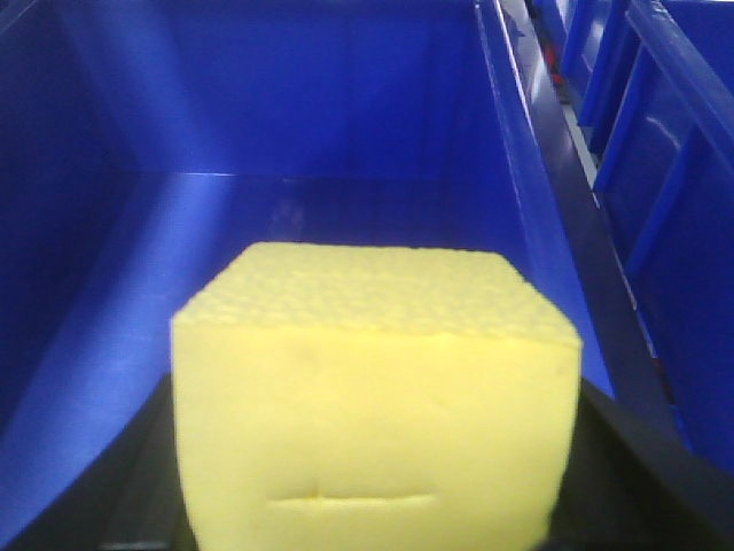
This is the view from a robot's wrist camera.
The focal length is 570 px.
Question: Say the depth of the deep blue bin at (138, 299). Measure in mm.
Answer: 424 mm

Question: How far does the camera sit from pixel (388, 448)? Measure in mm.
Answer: 75 mm

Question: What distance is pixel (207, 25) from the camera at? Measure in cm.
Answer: 44.5 cm

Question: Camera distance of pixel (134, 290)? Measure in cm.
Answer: 43.0 cm

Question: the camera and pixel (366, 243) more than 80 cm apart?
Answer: no

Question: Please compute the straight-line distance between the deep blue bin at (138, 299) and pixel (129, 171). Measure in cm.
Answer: 15.7 cm

